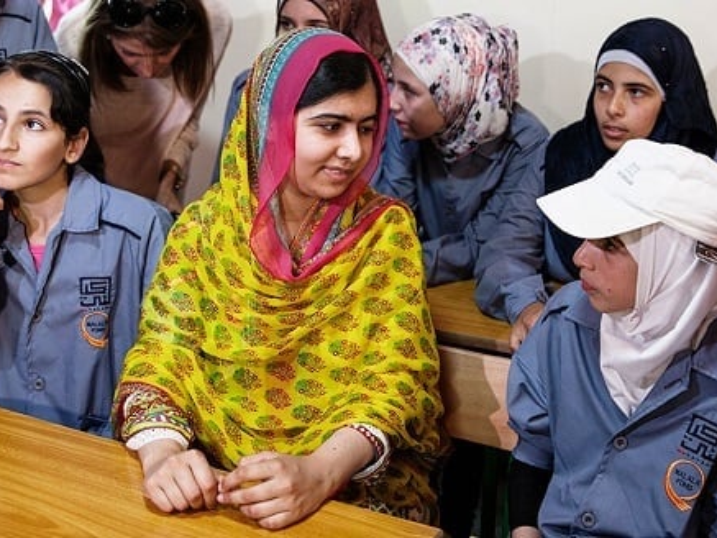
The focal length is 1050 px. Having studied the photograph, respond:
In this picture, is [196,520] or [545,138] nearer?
[196,520]

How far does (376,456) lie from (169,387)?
1.24 feet

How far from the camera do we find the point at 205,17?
10.4 ft

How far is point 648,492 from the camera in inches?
65.2

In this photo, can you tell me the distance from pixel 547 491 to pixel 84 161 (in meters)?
1.20

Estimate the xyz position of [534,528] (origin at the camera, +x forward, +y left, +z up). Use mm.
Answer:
(1811, -304, -451)

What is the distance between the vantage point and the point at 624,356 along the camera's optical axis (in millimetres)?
1679

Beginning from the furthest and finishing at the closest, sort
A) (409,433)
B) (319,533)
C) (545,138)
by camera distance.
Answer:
(545,138)
(409,433)
(319,533)

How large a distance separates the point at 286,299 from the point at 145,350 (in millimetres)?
265

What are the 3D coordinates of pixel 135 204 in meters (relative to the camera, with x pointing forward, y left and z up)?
(2.20, 0.46, 0.13)

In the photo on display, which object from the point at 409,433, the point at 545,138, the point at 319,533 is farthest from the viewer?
the point at 545,138

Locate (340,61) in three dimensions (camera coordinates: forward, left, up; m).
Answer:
(1.87, 0.03, 0.37)

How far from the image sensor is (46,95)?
2.14 metres

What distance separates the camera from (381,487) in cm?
193

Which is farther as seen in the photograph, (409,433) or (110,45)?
(110,45)

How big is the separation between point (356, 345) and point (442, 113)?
1140 millimetres

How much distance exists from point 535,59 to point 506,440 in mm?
1653

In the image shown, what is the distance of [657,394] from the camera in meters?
1.65

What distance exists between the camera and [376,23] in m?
3.27

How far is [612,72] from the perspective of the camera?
2.62m

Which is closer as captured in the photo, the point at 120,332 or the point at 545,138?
the point at 120,332

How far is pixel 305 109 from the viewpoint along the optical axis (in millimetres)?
1869

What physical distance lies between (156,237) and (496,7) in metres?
1.68
